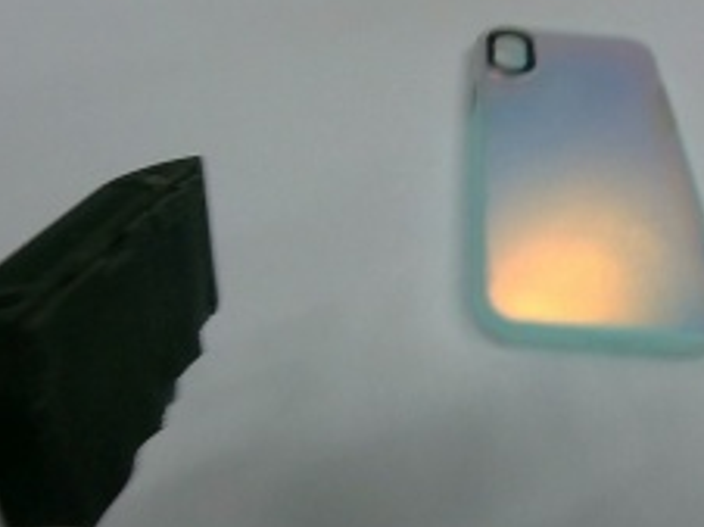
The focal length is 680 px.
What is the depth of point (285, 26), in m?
0.288
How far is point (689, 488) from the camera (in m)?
0.166
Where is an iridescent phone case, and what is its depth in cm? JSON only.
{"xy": [593, 275], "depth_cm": 20.8}
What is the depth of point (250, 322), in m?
0.187
